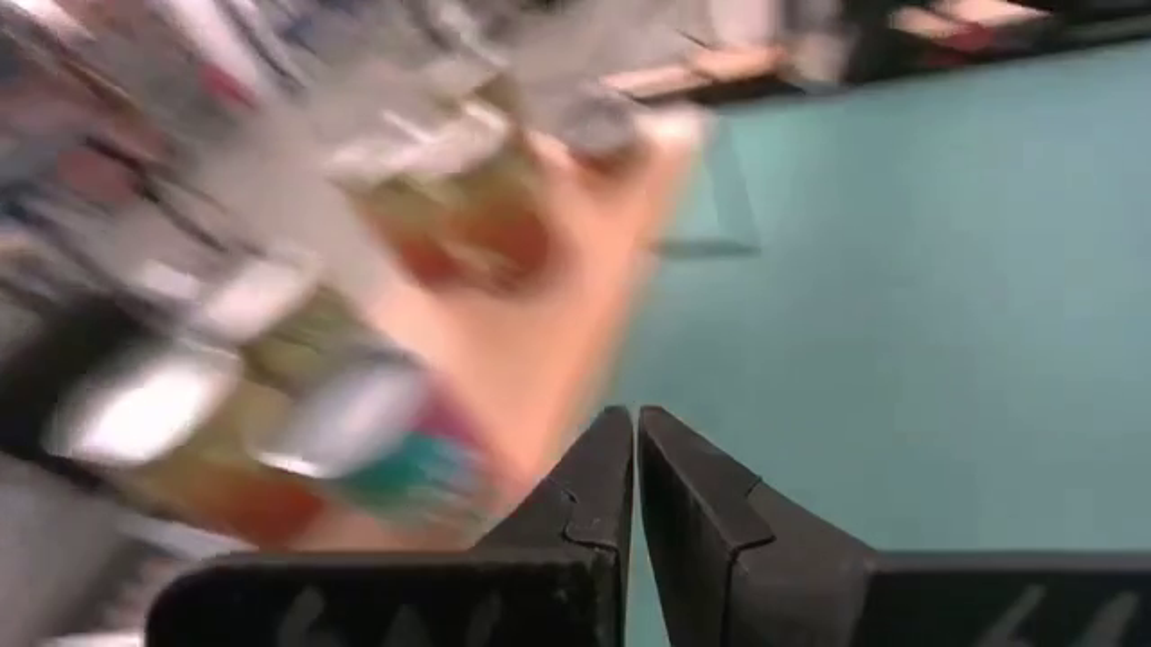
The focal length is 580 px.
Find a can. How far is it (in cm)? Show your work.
Position in the image: (157, 416)
Endpoints: (169, 510), (236, 357)
Size in pixels = sqrt((236 - 169)^2 + (510 - 357)^2) = 167 px
Real size ≈ 7.0 cm
Distance = focal length * real size / size in pixels = 580 * 7.0 / 167 = 24.3 cm
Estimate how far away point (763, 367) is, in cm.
44.4
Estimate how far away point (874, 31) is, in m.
0.598
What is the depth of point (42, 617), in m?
1.840
